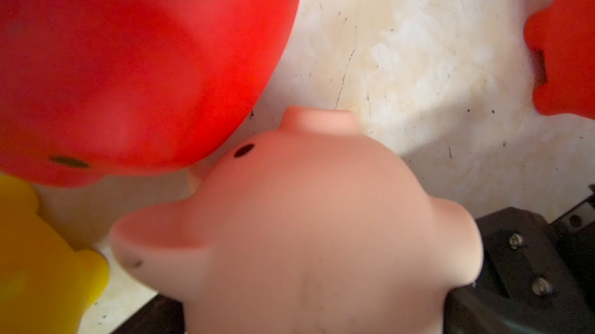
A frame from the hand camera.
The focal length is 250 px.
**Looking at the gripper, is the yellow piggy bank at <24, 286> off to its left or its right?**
Left.

